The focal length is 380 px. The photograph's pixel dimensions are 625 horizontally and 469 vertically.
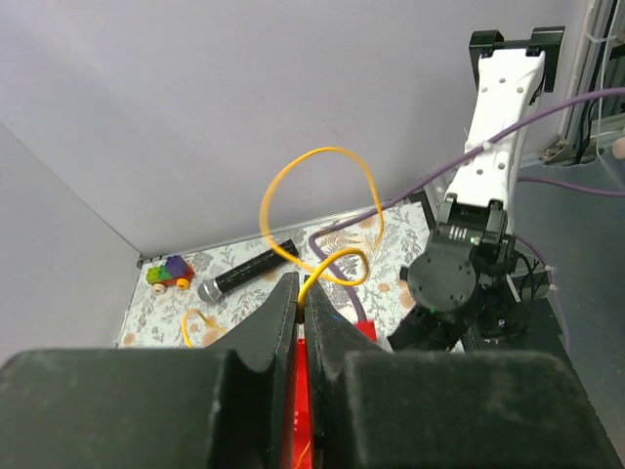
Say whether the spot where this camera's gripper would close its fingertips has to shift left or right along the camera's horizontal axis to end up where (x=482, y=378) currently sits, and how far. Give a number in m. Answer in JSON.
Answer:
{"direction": "right", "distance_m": 0.017}

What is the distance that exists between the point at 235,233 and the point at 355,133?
395 millimetres

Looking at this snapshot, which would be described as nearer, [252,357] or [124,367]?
[124,367]

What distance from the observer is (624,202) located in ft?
2.227

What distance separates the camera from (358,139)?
0.768 metres

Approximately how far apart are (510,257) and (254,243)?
616 millimetres

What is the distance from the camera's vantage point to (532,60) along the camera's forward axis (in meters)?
0.398

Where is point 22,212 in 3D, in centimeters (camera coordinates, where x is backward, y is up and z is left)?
(-71.9, 4.8, 53.5)

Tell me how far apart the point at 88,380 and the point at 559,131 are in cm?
93.4

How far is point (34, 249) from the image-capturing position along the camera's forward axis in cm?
72.5

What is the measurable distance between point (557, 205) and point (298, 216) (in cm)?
53.6

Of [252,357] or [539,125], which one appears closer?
[252,357]

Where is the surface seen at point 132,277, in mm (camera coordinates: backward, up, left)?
(-972, -102, 440)

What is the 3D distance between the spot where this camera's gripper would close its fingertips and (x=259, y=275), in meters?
0.686

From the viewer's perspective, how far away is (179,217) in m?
0.921

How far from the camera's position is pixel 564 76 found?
0.677 metres

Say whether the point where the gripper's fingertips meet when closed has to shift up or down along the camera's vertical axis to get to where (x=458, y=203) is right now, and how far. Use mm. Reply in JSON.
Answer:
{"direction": "up", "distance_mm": 55}

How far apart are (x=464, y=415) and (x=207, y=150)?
800mm

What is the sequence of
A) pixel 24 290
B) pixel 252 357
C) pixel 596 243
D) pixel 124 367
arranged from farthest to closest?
pixel 24 290 → pixel 596 243 → pixel 252 357 → pixel 124 367

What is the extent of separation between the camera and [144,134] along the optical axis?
745mm

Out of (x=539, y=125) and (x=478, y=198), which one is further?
(x=539, y=125)

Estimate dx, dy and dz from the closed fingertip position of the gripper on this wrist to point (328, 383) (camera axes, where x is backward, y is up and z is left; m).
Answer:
(0.106, 0.002, -0.004)

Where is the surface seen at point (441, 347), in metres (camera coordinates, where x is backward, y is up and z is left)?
(-0.376, -0.108, -0.135)

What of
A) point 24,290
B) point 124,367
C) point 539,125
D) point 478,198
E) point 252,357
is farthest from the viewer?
point 539,125

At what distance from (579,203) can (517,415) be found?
2.757 feet

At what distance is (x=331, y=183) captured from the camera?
0.852 m

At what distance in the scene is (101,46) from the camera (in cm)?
61.9
